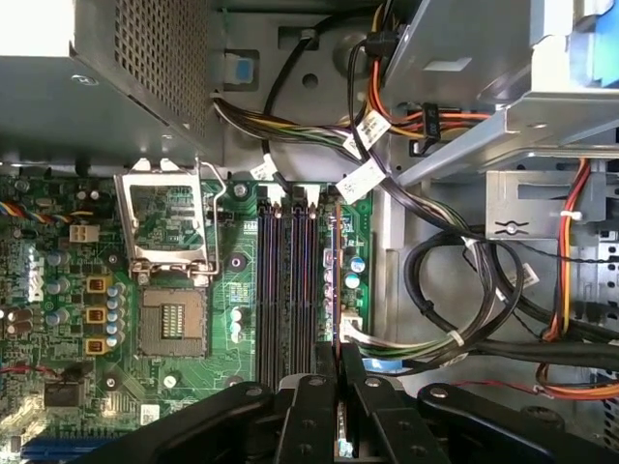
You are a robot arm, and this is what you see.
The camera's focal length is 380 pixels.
Prompt: Test: the open CPU socket width greater than 80 mm?
A. No B. Yes
Response: A

Prompt: Looking at this photo, what's the depth of the green motherboard?
A. 228 mm B. 373 mm
Response: A

